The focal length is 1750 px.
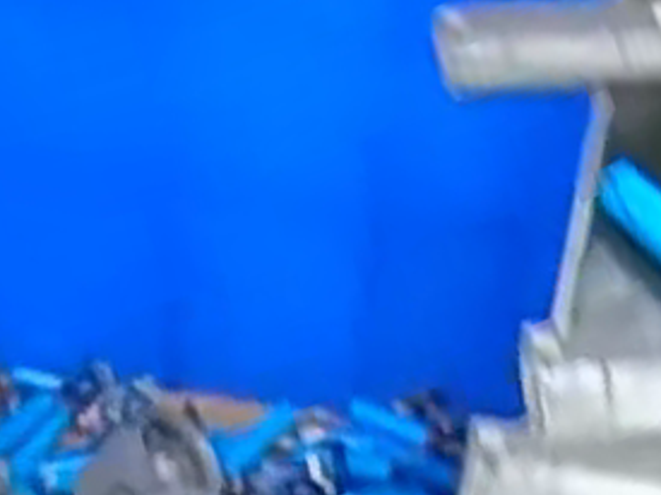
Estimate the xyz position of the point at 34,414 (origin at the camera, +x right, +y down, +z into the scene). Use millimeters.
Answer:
(-157, 89, 936)

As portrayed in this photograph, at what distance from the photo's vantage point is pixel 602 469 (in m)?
0.407

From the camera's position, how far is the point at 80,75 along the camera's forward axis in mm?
842

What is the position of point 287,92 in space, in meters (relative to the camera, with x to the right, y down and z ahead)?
(-0.021, -0.075, 0.855)

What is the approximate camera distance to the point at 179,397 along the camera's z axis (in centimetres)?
93.2

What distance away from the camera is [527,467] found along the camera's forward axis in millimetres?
409

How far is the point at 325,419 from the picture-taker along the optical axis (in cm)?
90.8

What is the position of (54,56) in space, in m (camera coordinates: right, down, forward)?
(-0.129, -0.089, 0.830)

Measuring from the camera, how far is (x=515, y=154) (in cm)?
89.7

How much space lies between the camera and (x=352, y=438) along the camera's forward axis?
2.929 ft

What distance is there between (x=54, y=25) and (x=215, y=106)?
9.3 centimetres

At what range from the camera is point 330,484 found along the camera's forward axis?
88.1 centimetres

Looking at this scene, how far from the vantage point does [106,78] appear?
844 mm
